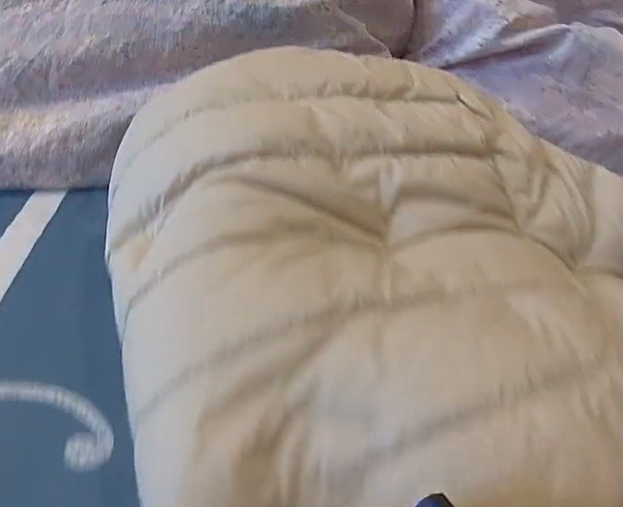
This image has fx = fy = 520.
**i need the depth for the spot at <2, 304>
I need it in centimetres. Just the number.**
25.6

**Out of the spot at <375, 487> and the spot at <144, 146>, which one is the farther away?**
spot at <144, 146>

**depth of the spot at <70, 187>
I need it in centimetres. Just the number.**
38.5

